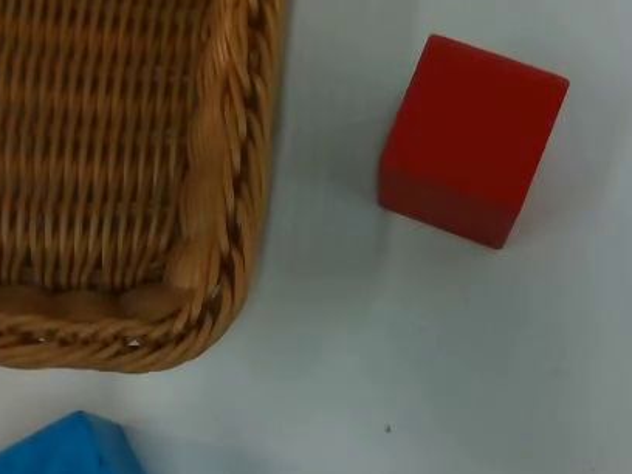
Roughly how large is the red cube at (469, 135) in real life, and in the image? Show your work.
True span ~ 6.1 cm
Opposite edges: (435, 225), (500, 56)
Apparent span = sqrt((500 - 435)**2 + (225 - 56)**2) = 181 px
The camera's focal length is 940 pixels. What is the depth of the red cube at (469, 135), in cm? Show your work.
Distance = focal length * true span / apparent span = 940 * 6.1 / 181 = 31.7 cm
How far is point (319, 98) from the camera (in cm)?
36.2
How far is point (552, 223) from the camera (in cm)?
35.0
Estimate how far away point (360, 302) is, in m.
0.348
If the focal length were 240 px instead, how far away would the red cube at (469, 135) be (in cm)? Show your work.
Distance = focal length * true span / apparent span = 240 * 6.1 / 181 = 8.1 cm
